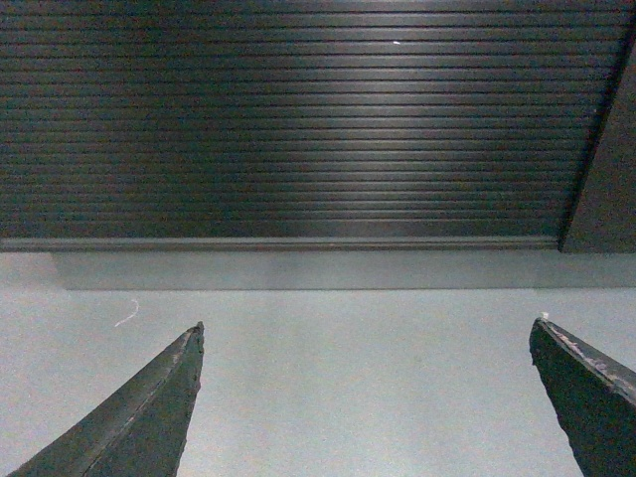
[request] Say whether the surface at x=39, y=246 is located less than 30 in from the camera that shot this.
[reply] Nope.
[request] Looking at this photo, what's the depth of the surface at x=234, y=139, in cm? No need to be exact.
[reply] It's roughly 78 cm from the lens.
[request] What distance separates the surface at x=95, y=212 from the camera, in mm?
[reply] Somewhere near 867 mm.
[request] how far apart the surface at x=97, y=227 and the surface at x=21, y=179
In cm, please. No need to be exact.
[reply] It's about 17 cm.
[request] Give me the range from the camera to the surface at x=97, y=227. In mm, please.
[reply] It's about 887 mm away.
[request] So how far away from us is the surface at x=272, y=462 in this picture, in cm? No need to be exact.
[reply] Its depth is about 65 cm.
